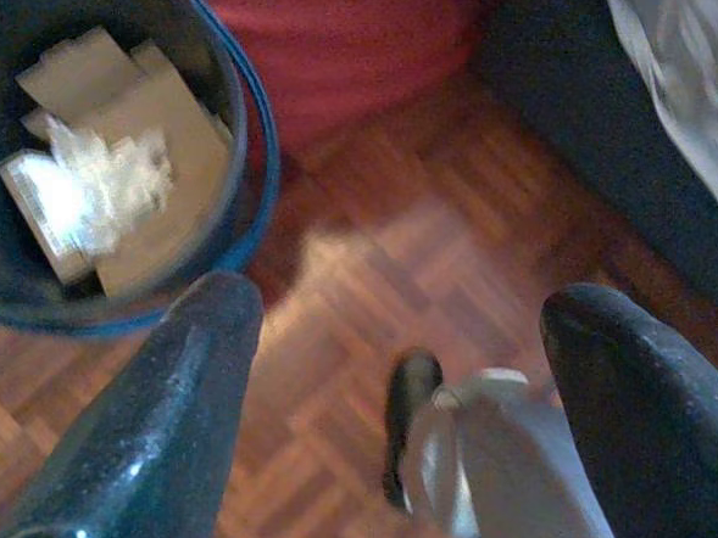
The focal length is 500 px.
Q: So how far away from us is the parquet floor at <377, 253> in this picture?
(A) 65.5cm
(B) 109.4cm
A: (A)
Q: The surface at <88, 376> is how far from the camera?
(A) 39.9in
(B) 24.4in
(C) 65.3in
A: (B)
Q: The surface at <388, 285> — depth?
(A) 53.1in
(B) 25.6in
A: (B)
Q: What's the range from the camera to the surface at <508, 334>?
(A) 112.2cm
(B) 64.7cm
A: (B)
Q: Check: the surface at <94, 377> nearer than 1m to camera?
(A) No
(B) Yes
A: (B)
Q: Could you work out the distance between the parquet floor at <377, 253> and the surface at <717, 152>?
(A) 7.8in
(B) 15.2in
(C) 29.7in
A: (B)
